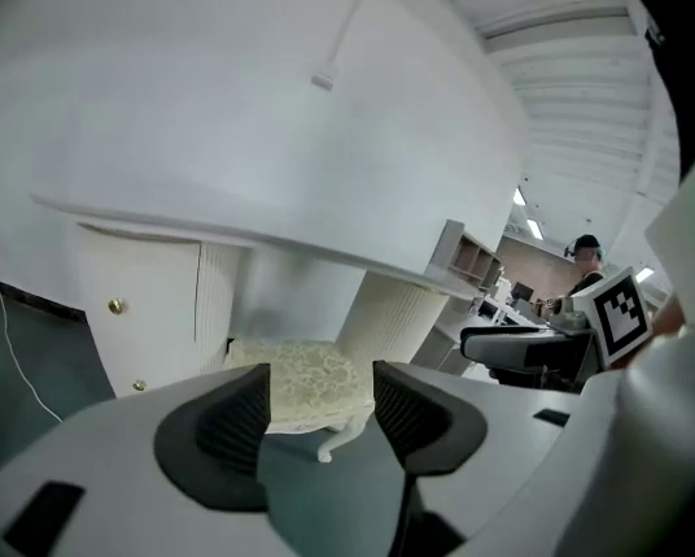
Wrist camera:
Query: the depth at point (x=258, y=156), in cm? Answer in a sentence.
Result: Point (x=258, y=156) sits 60.0 cm from the camera.
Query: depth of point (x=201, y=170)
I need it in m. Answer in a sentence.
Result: From where the picture was taken, point (x=201, y=170) is about 0.528 m away.
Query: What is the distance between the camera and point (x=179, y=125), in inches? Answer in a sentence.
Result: In this image, the depth of point (x=179, y=125) is roughly 16.5 in.
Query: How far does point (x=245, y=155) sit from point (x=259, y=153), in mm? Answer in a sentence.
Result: The direct distance between point (x=259, y=153) and point (x=245, y=155) works out to 53 mm.
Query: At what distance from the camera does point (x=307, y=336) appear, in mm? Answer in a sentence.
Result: The camera is separated from point (x=307, y=336) by 1057 mm.
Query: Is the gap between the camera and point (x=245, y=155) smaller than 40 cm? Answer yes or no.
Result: no
